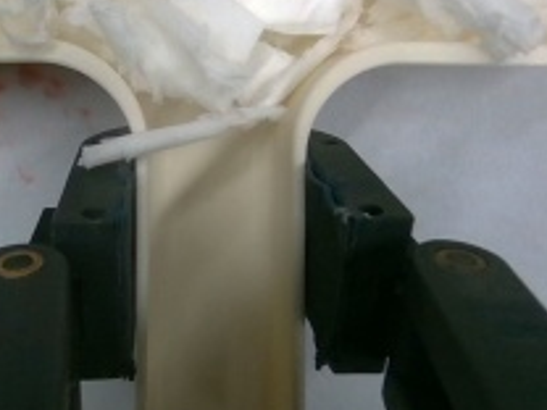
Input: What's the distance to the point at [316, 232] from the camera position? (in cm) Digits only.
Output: 8.4
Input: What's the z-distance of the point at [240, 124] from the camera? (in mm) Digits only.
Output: 89
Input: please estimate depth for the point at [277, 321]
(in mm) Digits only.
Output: 94
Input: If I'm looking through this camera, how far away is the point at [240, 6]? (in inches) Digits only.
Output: 3.4
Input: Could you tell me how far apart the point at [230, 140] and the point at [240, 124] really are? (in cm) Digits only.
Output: 0.4
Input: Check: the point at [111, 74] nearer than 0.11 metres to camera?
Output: Yes
